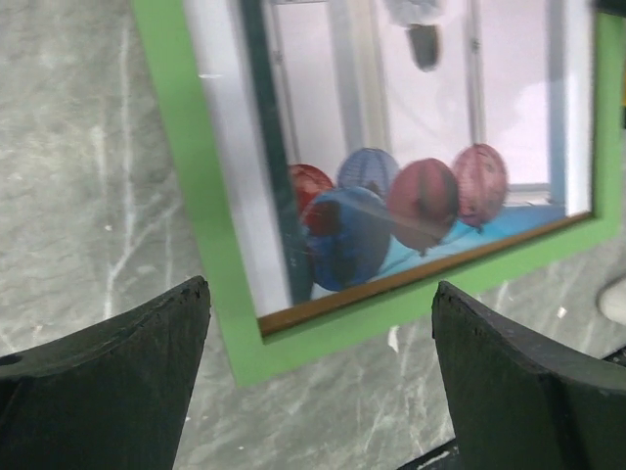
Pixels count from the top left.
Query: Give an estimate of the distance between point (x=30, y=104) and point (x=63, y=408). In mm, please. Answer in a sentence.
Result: As the crow flies, point (x=30, y=104) to point (x=63, y=408) is 183 millimeters.
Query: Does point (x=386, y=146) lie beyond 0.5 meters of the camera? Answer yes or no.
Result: no
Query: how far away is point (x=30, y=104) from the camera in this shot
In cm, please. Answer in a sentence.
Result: Along the camera's viewing axis, point (x=30, y=104) is 20.4 centimeters out.
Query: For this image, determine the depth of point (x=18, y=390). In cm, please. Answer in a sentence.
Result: From where the picture was taken, point (x=18, y=390) is about 6.2 centimeters away.
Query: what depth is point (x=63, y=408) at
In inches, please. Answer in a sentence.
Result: In camera coordinates, point (x=63, y=408) has a depth of 2.8 inches.
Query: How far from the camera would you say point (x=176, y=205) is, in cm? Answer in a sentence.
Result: The camera sees point (x=176, y=205) at a depth of 23.5 centimeters.
